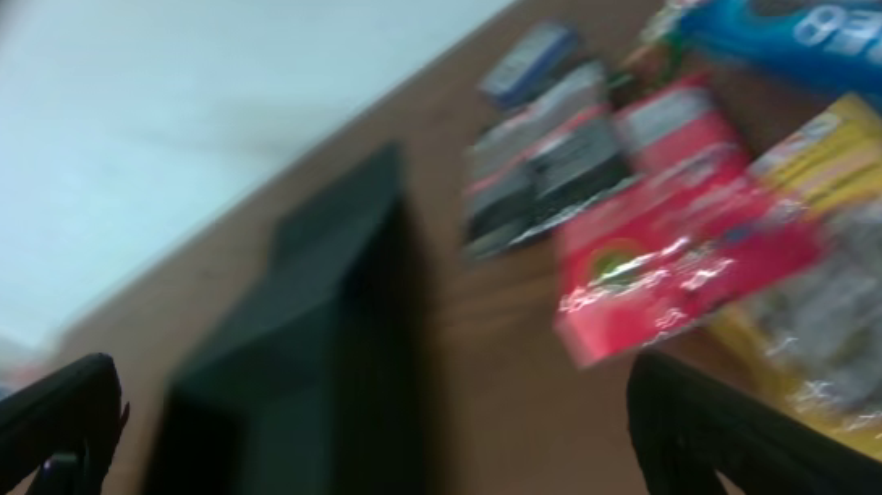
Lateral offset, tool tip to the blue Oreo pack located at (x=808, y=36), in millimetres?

Approximately 207 mm to the right.

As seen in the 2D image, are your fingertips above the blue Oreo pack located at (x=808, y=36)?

No.

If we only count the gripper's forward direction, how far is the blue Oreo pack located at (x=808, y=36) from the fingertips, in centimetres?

The blue Oreo pack located at (x=808, y=36): 18.4 cm.

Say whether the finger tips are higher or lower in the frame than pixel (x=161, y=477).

In the frame, the finger tips appear higher than pixel (x=161, y=477).

